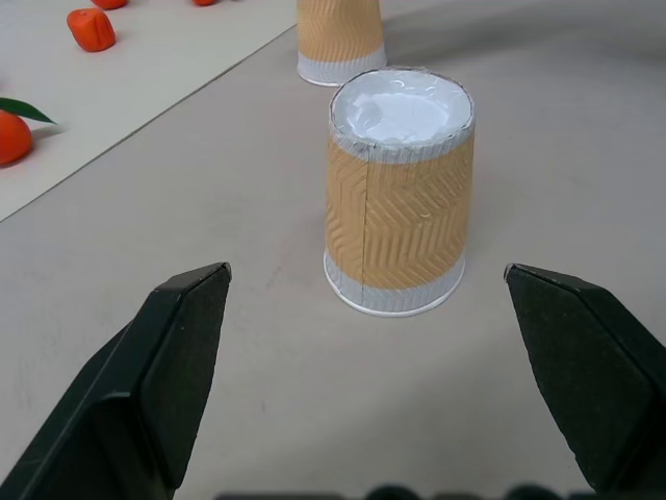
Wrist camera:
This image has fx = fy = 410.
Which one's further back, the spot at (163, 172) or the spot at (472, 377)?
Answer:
The spot at (163, 172)
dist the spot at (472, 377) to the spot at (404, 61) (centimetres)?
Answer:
27 cm
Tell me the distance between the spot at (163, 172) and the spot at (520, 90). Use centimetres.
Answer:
25 cm
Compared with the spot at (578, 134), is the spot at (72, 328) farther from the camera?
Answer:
No
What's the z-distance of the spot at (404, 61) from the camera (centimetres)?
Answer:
34 cm
